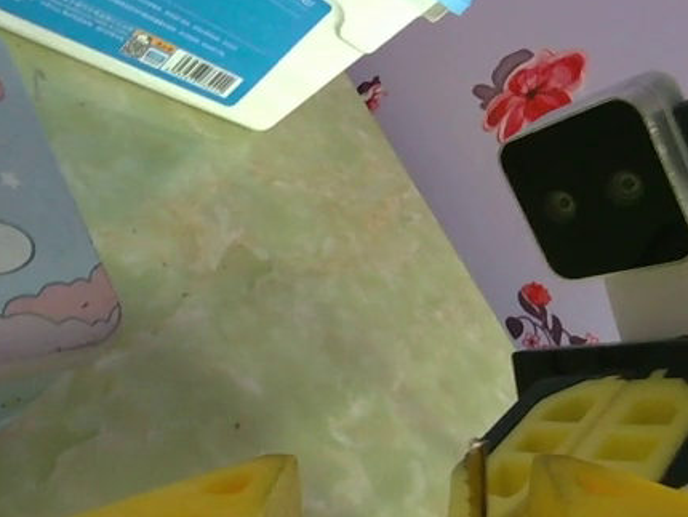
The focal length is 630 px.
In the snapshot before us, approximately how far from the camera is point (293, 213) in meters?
0.44

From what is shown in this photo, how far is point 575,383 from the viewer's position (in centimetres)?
14.1

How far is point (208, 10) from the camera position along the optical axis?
35.3 centimetres

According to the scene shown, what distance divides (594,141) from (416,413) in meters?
0.30

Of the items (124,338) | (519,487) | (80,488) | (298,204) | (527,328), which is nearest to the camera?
(519,487)

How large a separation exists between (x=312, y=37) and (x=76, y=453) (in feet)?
0.87

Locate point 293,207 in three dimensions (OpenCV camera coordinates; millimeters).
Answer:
(-34, -36, 447)

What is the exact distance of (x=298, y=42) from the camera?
0.39 meters

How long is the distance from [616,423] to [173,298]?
0.823ft

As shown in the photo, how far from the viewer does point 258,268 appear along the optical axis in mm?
384

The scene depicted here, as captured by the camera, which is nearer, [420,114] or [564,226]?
[564,226]

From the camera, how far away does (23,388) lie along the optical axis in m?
0.19

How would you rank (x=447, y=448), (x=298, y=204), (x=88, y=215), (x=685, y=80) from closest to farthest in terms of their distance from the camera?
(x=88, y=215) → (x=447, y=448) → (x=298, y=204) → (x=685, y=80)

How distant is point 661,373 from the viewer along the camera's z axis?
127 millimetres

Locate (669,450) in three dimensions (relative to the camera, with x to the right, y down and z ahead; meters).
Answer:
(0.055, 0.033, 0.102)

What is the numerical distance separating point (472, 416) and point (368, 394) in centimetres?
11.2

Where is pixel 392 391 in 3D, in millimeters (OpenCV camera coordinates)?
(33, 87, 412)

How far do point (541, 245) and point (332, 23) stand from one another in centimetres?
26.7

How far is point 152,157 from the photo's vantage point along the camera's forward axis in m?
0.37

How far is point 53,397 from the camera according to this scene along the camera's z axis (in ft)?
0.84

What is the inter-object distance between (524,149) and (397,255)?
0.37 meters

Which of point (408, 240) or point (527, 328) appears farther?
point (527, 328)

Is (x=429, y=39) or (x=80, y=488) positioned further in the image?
(x=429, y=39)
